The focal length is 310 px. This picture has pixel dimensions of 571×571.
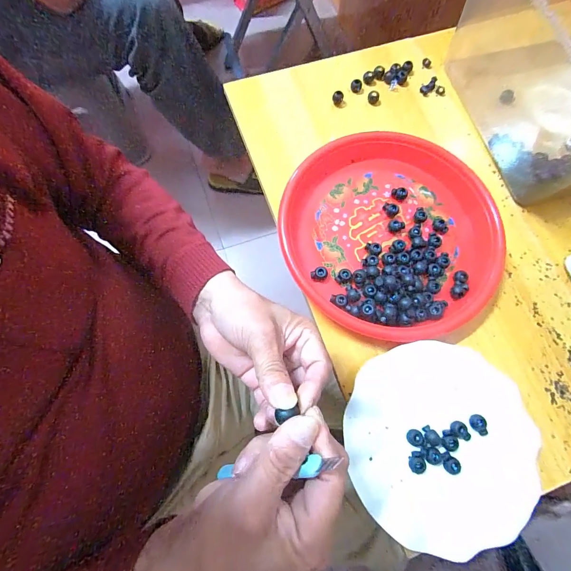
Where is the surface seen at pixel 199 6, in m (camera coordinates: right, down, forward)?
(-0.331, -1.079, 1.191)

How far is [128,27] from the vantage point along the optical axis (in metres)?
0.507

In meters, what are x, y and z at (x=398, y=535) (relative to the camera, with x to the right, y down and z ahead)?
(0.100, 0.221, 0.272)

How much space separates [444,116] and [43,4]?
645 mm

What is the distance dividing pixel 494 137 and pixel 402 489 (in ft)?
1.461

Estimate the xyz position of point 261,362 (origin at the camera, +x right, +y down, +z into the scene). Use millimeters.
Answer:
(-17, 56, 224)

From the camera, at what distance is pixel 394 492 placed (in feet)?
0.957

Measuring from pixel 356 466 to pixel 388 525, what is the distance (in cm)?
5.3

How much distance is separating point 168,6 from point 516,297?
680mm

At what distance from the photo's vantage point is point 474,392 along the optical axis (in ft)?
1.044

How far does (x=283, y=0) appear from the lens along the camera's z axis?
1.125 metres

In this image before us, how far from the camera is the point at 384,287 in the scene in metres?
0.340

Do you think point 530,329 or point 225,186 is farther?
point 225,186

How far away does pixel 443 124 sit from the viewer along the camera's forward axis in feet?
1.425

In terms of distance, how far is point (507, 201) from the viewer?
398mm

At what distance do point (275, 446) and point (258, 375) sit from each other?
0.051 m

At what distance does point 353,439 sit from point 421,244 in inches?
8.92

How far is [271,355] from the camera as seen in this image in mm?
224

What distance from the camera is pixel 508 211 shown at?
1.294 ft

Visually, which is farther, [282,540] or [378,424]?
[378,424]

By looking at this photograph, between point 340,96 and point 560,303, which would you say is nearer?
point 560,303

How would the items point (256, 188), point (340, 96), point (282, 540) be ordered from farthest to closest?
point (256, 188) → point (340, 96) → point (282, 540)

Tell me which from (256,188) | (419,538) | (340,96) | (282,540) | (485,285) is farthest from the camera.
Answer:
(256,188)
